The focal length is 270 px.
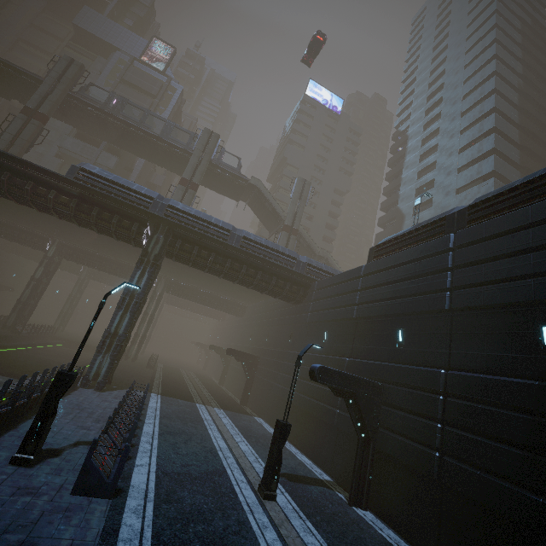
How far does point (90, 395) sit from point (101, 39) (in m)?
64.0

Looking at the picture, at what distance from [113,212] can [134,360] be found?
76.6ft

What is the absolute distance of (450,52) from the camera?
42125 mm

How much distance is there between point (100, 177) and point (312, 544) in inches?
890

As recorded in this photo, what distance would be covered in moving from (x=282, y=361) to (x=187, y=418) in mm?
9452

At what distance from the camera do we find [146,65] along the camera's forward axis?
165 feet

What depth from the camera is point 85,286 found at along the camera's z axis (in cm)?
5028

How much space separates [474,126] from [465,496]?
38.4 meters

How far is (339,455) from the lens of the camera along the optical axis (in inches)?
547

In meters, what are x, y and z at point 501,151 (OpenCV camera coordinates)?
(24.33, -12.96, 29.11)

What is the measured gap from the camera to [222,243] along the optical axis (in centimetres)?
2117

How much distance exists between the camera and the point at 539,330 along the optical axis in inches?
320

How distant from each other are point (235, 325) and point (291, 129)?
44.8 m

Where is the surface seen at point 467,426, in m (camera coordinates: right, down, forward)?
(6.34, 5.01, 8.88)

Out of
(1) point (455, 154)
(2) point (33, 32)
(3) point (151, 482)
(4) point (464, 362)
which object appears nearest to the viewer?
(3) point (151, 482)

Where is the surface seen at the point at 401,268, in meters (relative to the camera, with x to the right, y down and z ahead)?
(6.74, -0.25, 14.34)

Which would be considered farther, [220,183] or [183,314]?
[183,314]

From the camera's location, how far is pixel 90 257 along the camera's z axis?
36.2 meters

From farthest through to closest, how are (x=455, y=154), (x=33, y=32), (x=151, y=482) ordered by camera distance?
1. (x=33, y=32)
2. (x=455, y=154)
3. (x=151, y=482)

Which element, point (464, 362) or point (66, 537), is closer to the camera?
point (66, 537)

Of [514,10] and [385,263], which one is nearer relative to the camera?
[385,263]

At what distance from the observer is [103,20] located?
50.9 meters

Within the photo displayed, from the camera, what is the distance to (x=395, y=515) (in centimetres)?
1020
